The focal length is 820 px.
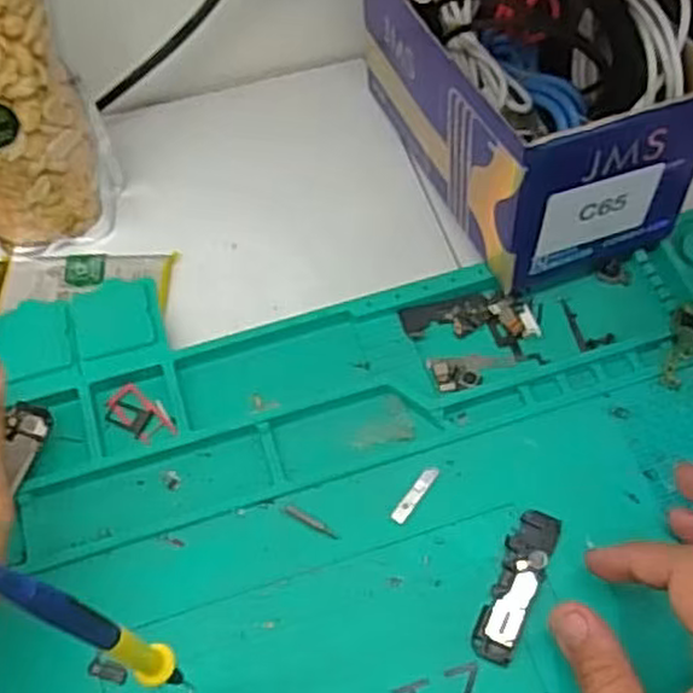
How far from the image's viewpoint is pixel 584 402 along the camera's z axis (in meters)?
0.387

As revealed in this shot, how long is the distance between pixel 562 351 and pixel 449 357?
0.056 meters

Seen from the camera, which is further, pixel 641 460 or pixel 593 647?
pixel 641 460

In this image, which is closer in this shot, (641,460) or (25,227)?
(641,460)

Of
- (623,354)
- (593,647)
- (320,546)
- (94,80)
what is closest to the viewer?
(593,647)

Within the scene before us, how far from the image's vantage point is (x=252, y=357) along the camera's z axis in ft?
1.327

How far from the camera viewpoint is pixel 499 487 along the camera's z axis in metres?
0.368

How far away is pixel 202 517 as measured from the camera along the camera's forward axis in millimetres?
365

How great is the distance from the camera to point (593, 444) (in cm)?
37.7

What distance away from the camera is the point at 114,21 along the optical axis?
17.65 inches

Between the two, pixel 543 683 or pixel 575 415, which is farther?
pixel 575 415

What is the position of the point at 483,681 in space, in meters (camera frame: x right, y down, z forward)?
(0.055, 0.136, 0.324)

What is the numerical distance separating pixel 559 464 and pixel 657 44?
0.632 ft

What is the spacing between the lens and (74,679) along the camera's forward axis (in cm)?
32.9

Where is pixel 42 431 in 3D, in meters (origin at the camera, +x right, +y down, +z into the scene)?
(-0.136, 0.039, 0.374)

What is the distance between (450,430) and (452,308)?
0.225ft

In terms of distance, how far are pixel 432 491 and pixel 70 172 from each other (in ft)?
0.770

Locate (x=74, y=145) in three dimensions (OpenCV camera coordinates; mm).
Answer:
(-131, -97, 408)

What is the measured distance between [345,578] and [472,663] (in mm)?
63

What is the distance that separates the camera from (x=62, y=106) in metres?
0.392

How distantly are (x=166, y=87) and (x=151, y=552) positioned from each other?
0.274m

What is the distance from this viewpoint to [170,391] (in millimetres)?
393

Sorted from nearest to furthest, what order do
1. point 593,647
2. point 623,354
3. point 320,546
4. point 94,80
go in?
point 593,647 < point 320,546 < point 623,354 < point 94,80
